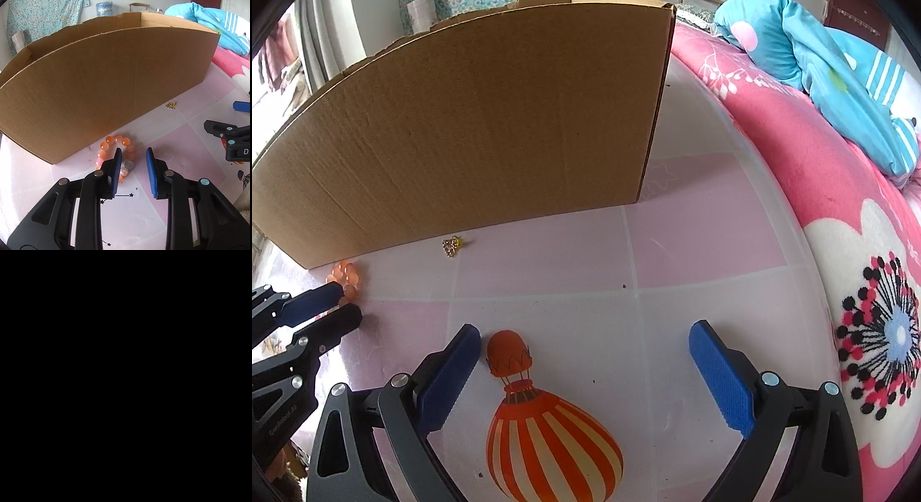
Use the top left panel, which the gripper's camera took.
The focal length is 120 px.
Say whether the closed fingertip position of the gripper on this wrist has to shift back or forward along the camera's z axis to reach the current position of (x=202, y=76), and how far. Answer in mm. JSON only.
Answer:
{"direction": "forward", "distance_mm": 48}

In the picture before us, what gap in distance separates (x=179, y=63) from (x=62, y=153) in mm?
168

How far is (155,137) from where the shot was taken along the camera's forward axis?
140mm

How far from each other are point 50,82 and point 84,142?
0.08 m

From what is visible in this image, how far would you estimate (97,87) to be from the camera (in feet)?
0.28

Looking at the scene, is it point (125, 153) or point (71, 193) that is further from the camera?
point (125, 153)

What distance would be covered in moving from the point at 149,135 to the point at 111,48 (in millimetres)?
107

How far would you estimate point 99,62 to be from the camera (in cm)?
6.8

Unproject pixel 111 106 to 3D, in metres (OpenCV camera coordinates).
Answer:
(-0.013, -0.018, 0.110)

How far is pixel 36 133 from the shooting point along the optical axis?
0.08m

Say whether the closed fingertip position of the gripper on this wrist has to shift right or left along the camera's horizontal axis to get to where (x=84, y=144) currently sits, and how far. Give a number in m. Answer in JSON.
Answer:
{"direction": "left", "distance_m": 0.058}

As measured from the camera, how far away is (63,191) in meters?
0.06

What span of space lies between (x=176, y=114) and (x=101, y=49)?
134mm

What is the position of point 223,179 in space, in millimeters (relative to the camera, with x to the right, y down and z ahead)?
(122, 71, 97)

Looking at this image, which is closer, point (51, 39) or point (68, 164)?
point (68, 164)

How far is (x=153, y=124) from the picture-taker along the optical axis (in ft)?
0.49

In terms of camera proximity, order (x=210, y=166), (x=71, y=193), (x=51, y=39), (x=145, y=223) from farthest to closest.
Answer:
1. (x=51, y=39)
2. (x=210, y=166)
3. (x=145, y=223)
4. (x=71, y=193)

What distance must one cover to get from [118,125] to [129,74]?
0.226ft

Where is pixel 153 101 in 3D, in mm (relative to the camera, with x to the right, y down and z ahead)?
(37, -30, 148)

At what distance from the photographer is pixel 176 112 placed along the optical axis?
0.518ft

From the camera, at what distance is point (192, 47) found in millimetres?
97

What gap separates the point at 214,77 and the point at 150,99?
204mm

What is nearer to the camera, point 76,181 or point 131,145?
point 76,181

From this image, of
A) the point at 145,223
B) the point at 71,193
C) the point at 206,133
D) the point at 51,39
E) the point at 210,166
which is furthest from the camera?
the point at 51,39

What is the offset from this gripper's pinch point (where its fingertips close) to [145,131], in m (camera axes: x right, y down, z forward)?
(0.015, -0.023, 0.014)

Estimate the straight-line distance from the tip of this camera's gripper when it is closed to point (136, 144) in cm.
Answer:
1.2

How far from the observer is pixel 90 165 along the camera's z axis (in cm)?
12.6
